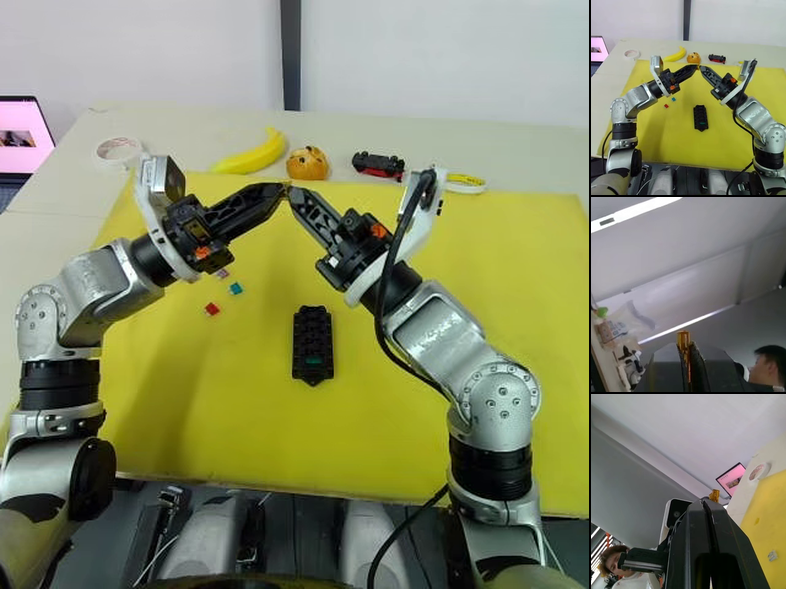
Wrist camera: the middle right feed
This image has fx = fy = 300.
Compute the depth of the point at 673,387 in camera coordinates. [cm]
6.7 cm
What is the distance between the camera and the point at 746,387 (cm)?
7.0 cm
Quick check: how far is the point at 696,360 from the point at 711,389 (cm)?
1.8 cm
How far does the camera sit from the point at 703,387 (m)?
0.071 m
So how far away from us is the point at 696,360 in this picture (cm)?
8.5 cm
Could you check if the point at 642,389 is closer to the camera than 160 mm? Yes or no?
yes
